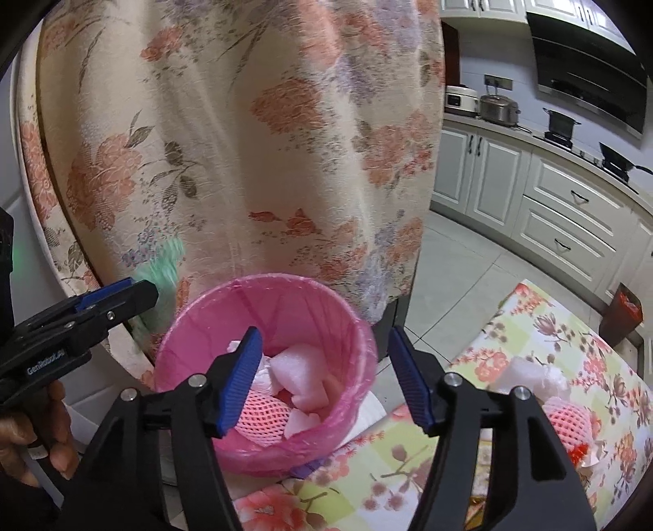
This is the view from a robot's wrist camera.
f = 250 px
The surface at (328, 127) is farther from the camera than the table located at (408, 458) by 6.7 cm.
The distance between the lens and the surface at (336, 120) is 27.2 cm.
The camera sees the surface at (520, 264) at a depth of 128.9 cm.
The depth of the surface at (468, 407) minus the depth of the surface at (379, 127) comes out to -28.6 cm.
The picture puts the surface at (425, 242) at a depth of 154.8 cm.
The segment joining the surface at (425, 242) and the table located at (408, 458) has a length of 150.8 cm.
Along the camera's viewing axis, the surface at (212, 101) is 21.5 cm out.
